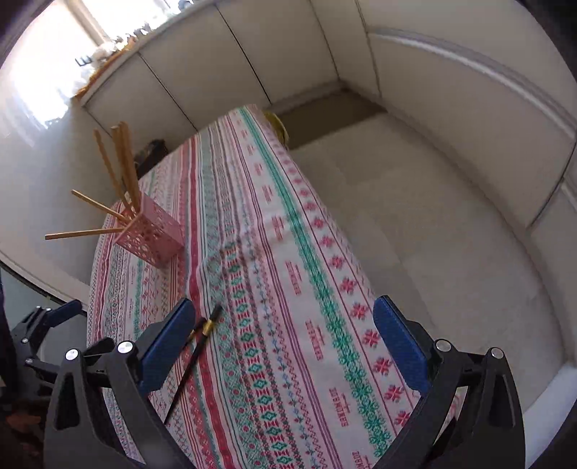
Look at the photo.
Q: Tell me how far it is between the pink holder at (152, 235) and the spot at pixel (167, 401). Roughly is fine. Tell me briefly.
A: Looks like 240 millimeters.
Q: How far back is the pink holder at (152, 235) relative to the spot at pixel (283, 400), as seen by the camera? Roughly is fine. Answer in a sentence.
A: That's about 117 millimeters.
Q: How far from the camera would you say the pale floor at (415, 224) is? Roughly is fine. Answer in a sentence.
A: It's about 524 millimeters away.
